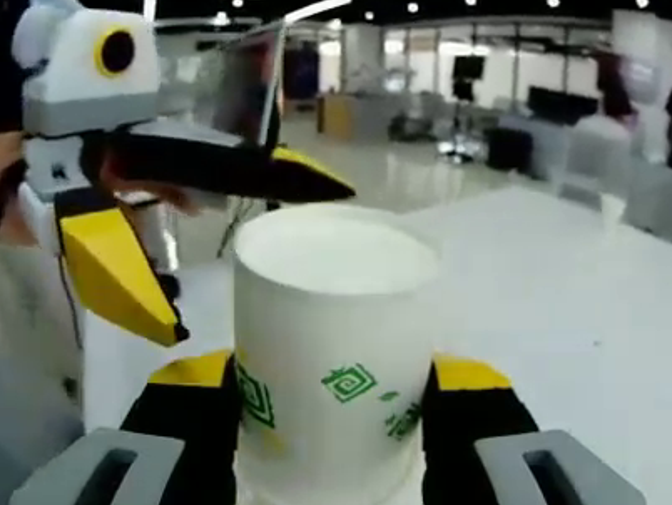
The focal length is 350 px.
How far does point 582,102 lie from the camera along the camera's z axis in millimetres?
3777

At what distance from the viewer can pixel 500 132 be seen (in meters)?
4.040

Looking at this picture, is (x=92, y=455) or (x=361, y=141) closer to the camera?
(x=92, y=455)

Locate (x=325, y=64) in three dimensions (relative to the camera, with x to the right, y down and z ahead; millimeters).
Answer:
(-182, -3355, 5715)

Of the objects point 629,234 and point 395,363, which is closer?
point 395,363

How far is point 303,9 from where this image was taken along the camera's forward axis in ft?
17.295

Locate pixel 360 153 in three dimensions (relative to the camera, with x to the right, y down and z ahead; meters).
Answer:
(0.359, -1.437, 4.995)

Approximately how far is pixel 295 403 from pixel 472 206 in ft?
2.878

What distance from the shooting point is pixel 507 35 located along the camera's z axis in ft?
15.089

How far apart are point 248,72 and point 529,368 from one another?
64.9 cm

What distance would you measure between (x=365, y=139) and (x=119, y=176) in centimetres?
545.5

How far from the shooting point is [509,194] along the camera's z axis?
95.9 centimetres

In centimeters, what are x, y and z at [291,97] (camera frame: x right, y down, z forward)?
(-81.1, -282.1, 602.3)

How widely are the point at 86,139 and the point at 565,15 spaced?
617.5 cm

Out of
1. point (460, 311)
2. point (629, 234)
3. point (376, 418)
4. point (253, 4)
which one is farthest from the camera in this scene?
point (253, 4)

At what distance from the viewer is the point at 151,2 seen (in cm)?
446.3

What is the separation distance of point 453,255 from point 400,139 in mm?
5405

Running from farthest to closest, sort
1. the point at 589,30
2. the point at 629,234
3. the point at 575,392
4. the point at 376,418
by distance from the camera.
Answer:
the point at 589,30, the point at 629,234, the point at 575,392, the point at 376,418

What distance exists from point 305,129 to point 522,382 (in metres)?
6.557

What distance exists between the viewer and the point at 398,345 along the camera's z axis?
0.076m

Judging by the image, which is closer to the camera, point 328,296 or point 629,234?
point 328,296

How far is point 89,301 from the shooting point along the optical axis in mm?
102

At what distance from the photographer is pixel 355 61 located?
5.657 meters
